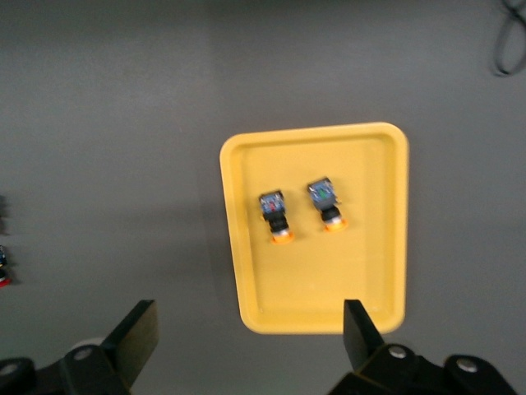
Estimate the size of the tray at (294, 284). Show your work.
Real size: about 26.6 cm
Opposite edges: (229, 230), (406, 227)
Size in pixels = sqrt((406 - 229)^2 + (230 - 227)^2) = 177 px
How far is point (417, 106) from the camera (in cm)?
44.6
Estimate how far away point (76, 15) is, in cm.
47.0
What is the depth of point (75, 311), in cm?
61.5
